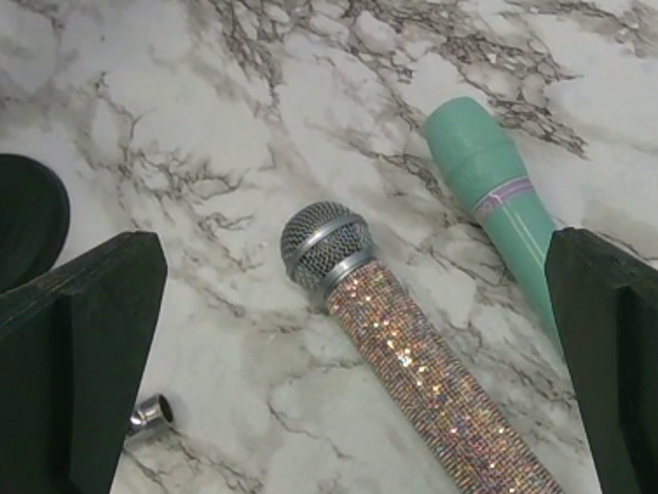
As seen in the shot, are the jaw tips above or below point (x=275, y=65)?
Below
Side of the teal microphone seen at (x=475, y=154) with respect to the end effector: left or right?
Right
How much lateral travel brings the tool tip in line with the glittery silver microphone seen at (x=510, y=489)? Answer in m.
Right 0.064m
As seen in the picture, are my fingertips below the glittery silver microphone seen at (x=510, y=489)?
No
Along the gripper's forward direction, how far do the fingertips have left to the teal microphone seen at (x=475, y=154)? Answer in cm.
~16.2cm
